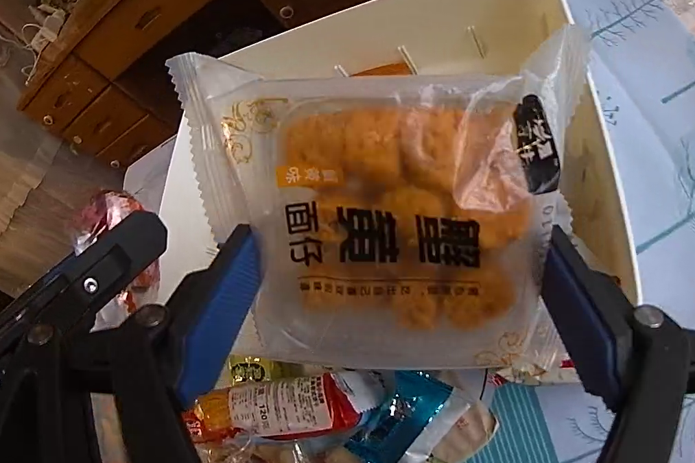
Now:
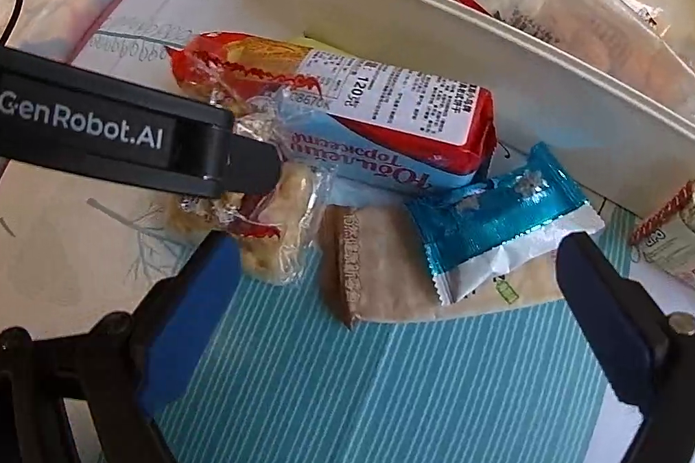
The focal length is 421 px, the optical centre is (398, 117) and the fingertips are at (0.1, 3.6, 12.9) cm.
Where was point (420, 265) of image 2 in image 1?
out of view
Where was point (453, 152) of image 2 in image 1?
[332, 430]
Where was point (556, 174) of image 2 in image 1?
[423, 380]
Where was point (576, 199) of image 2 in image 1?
[446, 389]
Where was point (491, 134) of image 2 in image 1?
[346, 405]
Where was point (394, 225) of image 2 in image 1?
[350, 456]
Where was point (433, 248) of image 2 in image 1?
out of view
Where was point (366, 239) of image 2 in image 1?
out of view
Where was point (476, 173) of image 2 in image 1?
[365, 417]
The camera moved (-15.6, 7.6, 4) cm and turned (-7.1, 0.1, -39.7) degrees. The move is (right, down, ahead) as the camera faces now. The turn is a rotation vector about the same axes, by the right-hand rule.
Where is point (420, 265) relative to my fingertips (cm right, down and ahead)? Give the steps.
Match in image 1: out of view, so can't triangulate
Estimated depth ≈ 18.4 cm
Right of the camera ≈ 1.0 cm
Down from the camera ≈ 6.8 cm
Offset = (right, down, depth) − fingertips = (1.0, 6.8, 18.4) − (0.1, 3.6, 12.9) = (0.9, 3.2, 5.5) cm
Between the fingers? no
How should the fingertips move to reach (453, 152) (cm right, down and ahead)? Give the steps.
Match in image 1: (332, 430)
Lens distortion: too large to triangulate
Estimated depth ≈ 16.4 cm
Right of the camera = (x − centre x) × depth / focal length = (453 − 398) × 16.4 / 421 = 2.1 cm
Down from the camera = (y − centre y) × depth / focal length = (152 − 117) × 16.4 / 421 = 1.4 cm
Offset = (right, down, depth) − fingertips = (2.1, 1.4, 16.4) − (0.1, 3.6, 12.9) = (2.0, -2.2, 3.5) cm
Between the fingers? no
